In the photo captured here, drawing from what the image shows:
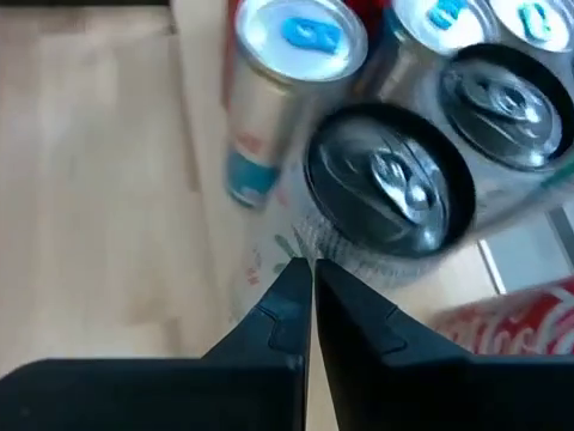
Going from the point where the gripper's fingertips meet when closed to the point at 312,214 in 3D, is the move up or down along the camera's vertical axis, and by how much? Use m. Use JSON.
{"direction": "up", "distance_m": 0.018}

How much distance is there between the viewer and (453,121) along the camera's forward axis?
129mm

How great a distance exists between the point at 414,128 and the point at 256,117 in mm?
78

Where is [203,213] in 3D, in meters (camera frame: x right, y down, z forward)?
(-0.066, -0.002, 0.308)

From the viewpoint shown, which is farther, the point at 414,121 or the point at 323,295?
the point at 414,121

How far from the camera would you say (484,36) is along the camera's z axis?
179mm

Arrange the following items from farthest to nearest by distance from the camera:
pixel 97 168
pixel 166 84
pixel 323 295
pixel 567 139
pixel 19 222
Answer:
pixel 166 84 → pixel 97 168 → pixel 19 222 → pixel 567 139 → pixel 323 295

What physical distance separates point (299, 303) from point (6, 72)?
367 mm

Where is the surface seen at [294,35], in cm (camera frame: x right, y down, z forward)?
(0.3, -7.2, 15.5)

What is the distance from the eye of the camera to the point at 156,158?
0.318 metres

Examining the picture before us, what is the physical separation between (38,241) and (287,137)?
0.209 m

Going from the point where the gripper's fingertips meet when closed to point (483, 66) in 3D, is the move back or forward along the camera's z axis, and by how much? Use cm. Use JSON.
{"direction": "forward", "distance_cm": 3.0}

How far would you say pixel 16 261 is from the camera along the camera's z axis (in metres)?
0.269

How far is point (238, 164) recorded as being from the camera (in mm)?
220

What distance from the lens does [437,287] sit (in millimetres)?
275

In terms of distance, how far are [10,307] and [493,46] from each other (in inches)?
12.33

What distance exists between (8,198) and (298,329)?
0.303 m

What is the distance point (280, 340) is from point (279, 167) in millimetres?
155

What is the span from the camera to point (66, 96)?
0.322m

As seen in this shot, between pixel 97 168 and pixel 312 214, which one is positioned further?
pixel 97 168

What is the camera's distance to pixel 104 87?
0.332 meters

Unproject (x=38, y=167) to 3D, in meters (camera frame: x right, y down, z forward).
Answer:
(-0.192, -0.038, 0.297)

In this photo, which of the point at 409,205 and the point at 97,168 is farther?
the point at 97,168

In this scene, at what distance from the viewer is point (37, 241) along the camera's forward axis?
0.277 meters

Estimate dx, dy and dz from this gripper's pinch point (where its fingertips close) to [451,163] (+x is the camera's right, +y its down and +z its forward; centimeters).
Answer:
(4.1, -3.3, 1.0)

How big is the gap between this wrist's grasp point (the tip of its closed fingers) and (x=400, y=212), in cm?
2.9

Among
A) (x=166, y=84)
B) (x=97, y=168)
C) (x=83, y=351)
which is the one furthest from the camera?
(x=166, y=84)
